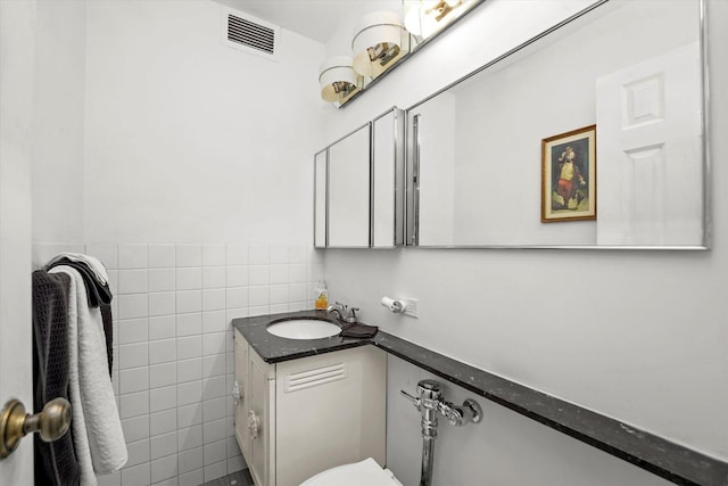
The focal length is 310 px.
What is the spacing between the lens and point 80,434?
0.70 m

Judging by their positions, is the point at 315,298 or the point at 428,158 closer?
the point at 428,158

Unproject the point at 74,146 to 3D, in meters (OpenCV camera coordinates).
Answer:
(-1.20, -0.40, 1.26)

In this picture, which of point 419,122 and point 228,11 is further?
point 228,11

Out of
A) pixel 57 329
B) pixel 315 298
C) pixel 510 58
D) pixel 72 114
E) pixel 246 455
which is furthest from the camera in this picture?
pixel 315 298

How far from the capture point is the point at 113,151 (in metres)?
1.46

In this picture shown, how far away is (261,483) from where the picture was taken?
4.25 ft

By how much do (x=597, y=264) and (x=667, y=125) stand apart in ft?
1.09

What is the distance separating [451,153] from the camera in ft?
3.79

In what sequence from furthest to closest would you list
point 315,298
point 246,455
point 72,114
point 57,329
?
point 315,298 > point 246,455 > point 72,114 > point 57,329

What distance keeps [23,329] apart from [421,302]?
3.63 feet

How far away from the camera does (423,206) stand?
50.0 inches

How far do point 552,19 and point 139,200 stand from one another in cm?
183

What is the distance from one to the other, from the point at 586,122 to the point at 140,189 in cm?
184

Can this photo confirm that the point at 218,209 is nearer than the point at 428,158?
No

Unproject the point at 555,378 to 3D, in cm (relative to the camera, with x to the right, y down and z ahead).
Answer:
(53, 37, 84)

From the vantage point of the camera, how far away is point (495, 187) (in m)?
1.00

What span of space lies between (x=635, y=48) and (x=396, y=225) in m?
0.88

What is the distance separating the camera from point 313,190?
202 centimetres

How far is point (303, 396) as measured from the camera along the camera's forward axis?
1229 millimetres

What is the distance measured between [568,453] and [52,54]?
6.56ft

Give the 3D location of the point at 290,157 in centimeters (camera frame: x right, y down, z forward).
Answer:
(-46, -54, 193)

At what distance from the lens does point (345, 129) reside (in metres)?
1.83
